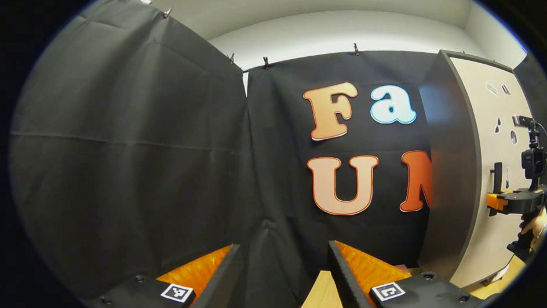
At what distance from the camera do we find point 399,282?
57mm

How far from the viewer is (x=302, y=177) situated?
88.6 cm

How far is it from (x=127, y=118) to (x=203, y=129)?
0.997 feet

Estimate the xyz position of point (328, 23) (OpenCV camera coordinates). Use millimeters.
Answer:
(443, -1264, 1146)

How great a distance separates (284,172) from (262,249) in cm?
44.0

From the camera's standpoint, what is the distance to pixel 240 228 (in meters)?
0.693

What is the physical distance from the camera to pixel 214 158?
0.666 m

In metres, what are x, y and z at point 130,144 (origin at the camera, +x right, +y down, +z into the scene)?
(-0.363, -0.031, 0.367)

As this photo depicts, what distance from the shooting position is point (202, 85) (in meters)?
0.664

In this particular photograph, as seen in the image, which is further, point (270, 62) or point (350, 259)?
point (270, 62)

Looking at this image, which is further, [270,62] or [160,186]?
[270,62]

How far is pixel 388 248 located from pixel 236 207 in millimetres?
746

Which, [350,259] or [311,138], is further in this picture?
[311,138]

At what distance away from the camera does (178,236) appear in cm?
43.6

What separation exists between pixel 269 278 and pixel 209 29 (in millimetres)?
2463

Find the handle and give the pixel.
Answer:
(498, 173)

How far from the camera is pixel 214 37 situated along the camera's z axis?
1659 millimetres

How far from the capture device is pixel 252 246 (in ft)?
2.376
